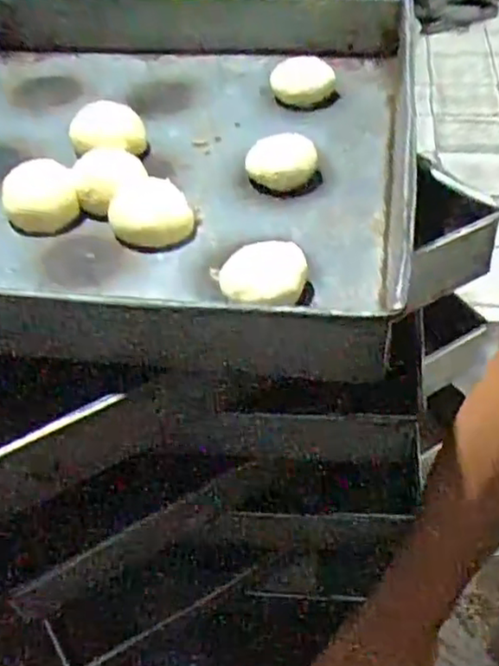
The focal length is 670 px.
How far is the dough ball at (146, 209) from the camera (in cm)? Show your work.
Edge pixels: (107, 217), (196, 217)
True span ≈ 6.7 cm
Span in the image = 196 − 107 = 89 px
Distance = focal length × true span ÷ span in the image = 670 × 6.7 ÷ 89 = 50.4 cm
